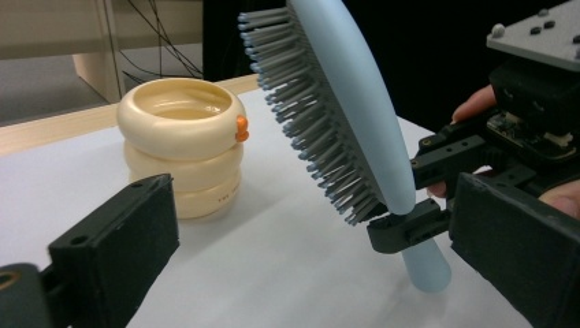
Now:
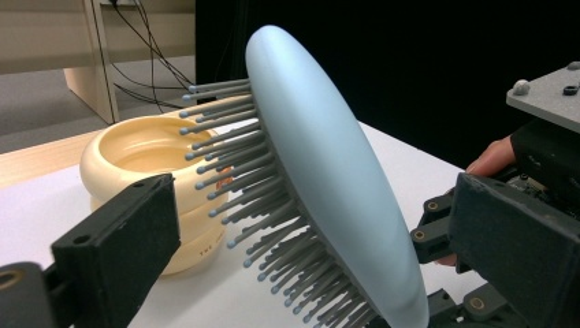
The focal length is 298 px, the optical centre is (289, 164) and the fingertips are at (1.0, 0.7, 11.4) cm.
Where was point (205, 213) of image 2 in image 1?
[224, 164]
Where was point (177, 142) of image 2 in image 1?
[197, 104]
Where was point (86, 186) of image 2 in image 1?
[123, 132]
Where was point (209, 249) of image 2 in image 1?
[227, 197]
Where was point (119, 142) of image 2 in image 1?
[149, 100]
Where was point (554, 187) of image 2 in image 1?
[525, 116]
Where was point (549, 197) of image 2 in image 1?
[521, 127]
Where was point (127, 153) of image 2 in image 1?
[157, 110]
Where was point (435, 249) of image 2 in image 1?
[427, 175]
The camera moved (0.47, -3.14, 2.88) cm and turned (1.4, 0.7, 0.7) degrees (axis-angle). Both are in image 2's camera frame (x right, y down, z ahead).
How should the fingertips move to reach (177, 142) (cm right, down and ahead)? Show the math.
Same point in image 1: (197, 104)
Lens distortion: small
With the camera's turn undone = (197, 104) rotated by (-1.4, -0.7, -0.7) degrees = (193, 112)
Shift in y = 112 - 142 = -30 px
Pixels from centre = 112 - 164 = -52 px
Depth = (focal length * move down - pixels from centre * move ahead) / shift = (298 * (-3.14) - (-52) * 2.88) / (-30) = (-935.72 - (-149.76)) / (-30) = -785.96 / (-30) = 26.2 cm
Right of the camera ≈ -10.0 cm
Down from the camera ≈ -1.9 cm
Offset = (right, down, depth) - fingertips = (-10.0, -1.9, 26.2) - (1.0, 0.7, 11.4) = (-11.0, -2.6, 14.8) cm
Between the fingers? no
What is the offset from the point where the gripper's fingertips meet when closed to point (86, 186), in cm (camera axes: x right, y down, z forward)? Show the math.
Same point in image 1: (123, 132)
Lens distortion: small
With the camera's turn undone = (123, 132) rotated by (-1.4, -0.7, -0.7) degrees = (118, 141)
Shift in y = 141 - 186 = -45 px
Pixels from centre = 141 - 164 = -23 px
Depth = (focal length * move down - pixels from centre * move ahead) / shift = (298 * (-3.14) - (-23) * 2.88) / (-45) = (-935.72 - (-66.24)) / (-45) = -869.48 / (-45) = 19.3 cm
Right of the camera ≈ -13.3 cm
Down from the camera ≈ 1.4 cm
Offset = (right, down, depth) - fingertips = (-13.3, 1.4, 19.3) - (1.0, 0.7, 11.4) = (-14.3, 0.7, 7.9) cm
Between the fingers? no
